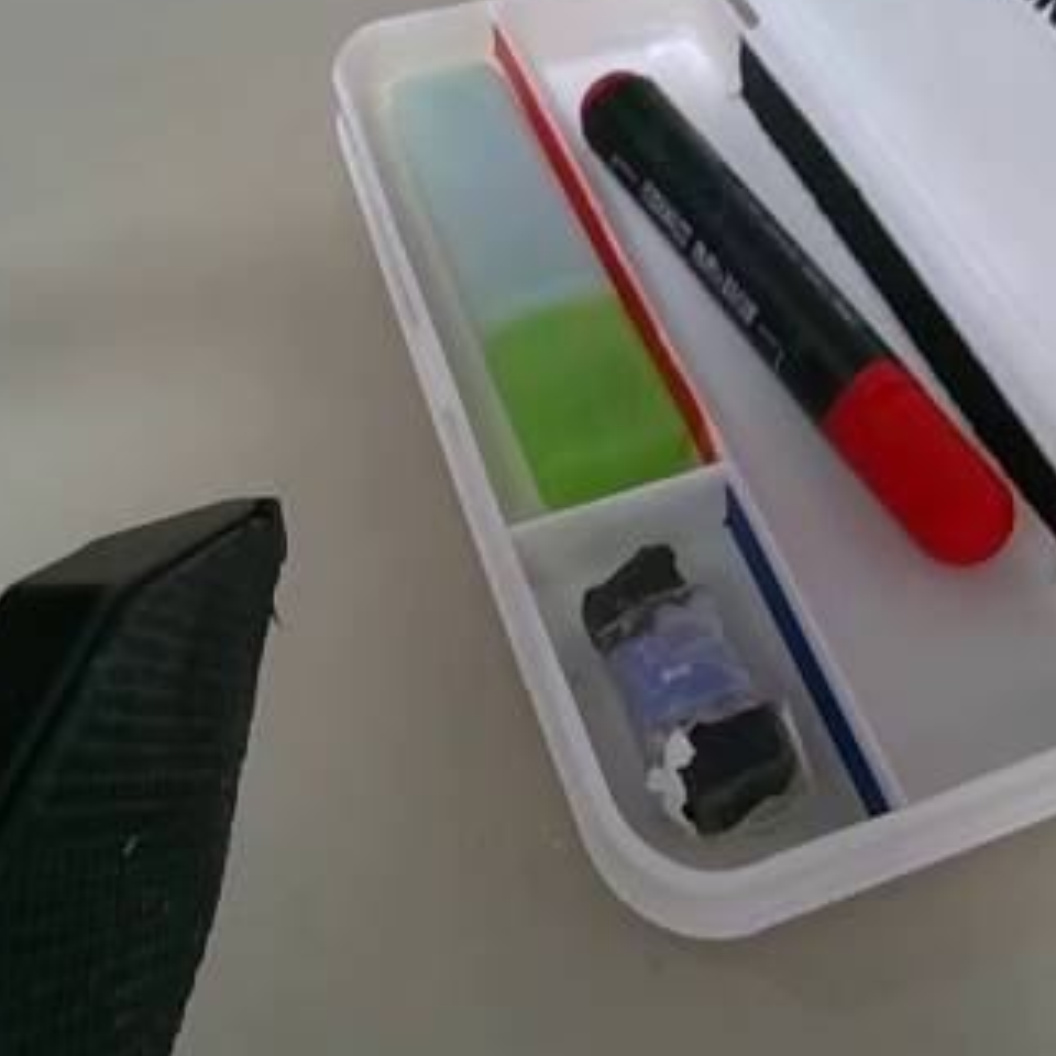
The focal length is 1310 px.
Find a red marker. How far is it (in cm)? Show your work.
Position in the image: (836, 367)
Edge pixels: (756, 351), (834, 285)
Apparent size = √((834 − 756)² + (351 − 285)²) = 102 px
True size ≈ 1.8 cm
Depth = focal length × true size / apparent size = 1310 × 1.8 / 102 = 23.1 cm
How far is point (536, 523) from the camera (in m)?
0.201
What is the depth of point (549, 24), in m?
0.288
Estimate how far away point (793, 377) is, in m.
0.225
